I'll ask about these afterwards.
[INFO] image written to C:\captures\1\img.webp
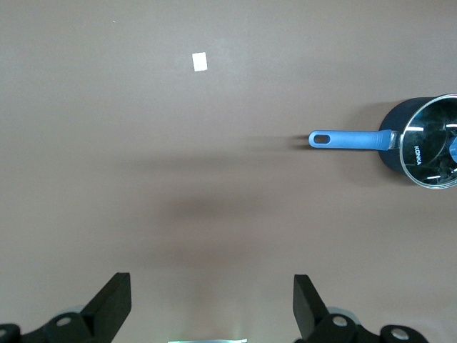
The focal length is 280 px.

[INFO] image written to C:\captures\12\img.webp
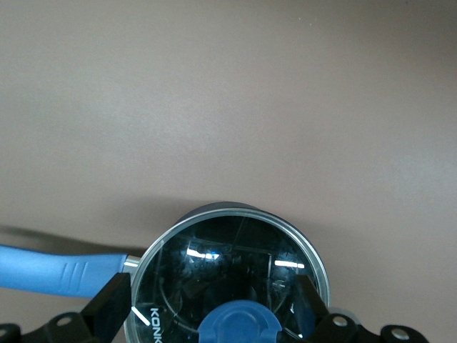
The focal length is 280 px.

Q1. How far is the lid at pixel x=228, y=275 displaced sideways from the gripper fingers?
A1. right by 0.3 in

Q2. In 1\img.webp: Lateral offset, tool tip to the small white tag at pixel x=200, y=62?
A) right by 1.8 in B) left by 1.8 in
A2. B

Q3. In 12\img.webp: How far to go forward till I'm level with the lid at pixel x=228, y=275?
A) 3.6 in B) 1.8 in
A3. B

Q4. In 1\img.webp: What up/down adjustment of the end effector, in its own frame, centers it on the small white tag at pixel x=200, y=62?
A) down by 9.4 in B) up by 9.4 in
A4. B

